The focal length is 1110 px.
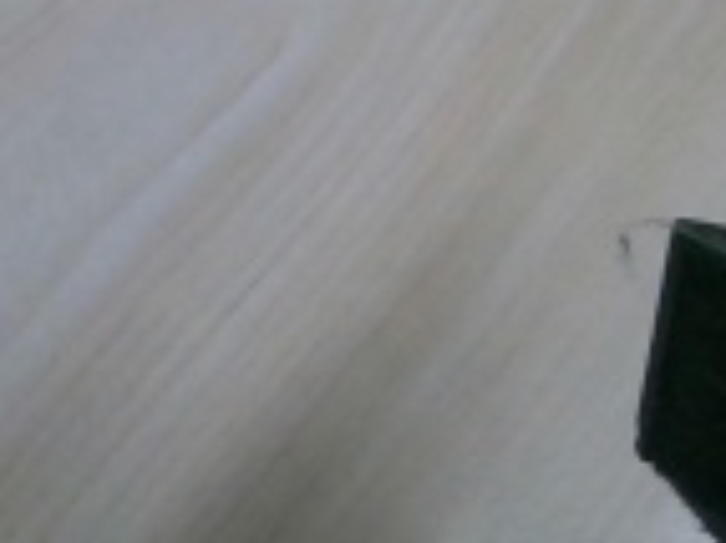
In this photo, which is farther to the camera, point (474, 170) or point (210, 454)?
point (474, 170)

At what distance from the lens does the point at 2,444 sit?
130 mm

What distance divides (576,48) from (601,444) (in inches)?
2.31

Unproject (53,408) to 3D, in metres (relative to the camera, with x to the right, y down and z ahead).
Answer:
(-0.038, 0.017, 0.133)

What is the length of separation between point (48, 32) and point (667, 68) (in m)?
0.09

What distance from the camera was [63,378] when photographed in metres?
0.13

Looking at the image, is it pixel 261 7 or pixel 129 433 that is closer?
pixel 129 433

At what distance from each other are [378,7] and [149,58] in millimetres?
35

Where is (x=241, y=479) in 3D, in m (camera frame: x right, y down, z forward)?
(-0.015, 0.025, 0.135)

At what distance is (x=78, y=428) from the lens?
133mm

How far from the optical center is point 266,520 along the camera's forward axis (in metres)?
0.13

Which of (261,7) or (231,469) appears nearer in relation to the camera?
(231,469)

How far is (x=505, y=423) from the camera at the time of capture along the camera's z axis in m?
0.15

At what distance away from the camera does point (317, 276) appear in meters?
0.15

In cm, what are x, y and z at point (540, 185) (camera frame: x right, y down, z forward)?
(2.3, -1.2, 16.0)

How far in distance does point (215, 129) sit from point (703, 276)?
0.08 m

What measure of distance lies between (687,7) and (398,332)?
2.80 inches

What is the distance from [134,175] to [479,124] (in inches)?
1.95

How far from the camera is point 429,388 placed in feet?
0.48

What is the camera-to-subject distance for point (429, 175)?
0.513ft

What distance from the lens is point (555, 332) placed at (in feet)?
0.50
